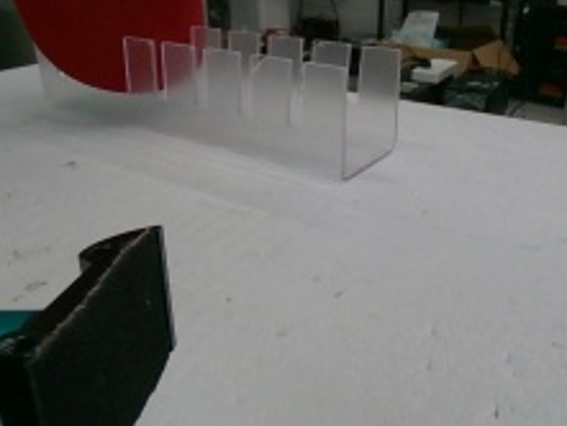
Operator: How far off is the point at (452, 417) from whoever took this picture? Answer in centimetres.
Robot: 16.6 cm
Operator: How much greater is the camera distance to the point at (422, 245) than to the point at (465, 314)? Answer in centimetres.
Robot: 4.8 cm
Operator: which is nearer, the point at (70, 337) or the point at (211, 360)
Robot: the point at (70, 337)
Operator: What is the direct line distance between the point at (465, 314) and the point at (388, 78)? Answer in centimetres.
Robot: 19.1 cm
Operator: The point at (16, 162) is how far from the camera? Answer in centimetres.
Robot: 37.4 cm
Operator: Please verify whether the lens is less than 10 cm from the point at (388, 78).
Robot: no
